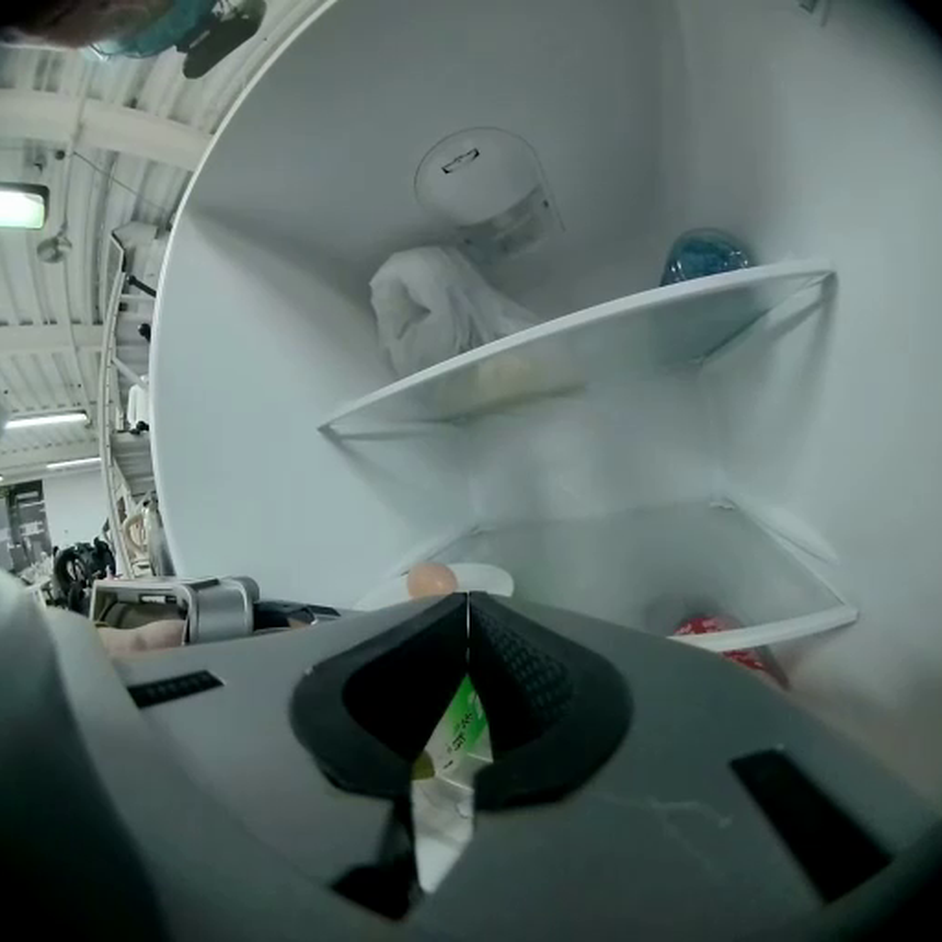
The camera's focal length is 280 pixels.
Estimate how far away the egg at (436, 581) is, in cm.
25.2
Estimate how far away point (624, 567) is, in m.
0.34
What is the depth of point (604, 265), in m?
0.33
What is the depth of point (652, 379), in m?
0.34
